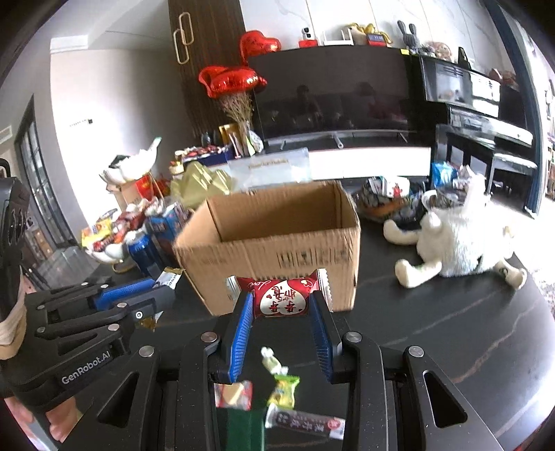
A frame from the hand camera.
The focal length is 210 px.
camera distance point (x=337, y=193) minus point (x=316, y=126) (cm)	-112.9
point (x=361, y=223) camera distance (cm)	48.9
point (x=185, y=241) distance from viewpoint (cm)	28.3
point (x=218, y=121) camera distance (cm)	154.6
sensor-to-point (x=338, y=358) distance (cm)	7.0
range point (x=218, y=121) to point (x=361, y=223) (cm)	159.0
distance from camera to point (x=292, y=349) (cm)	27.0
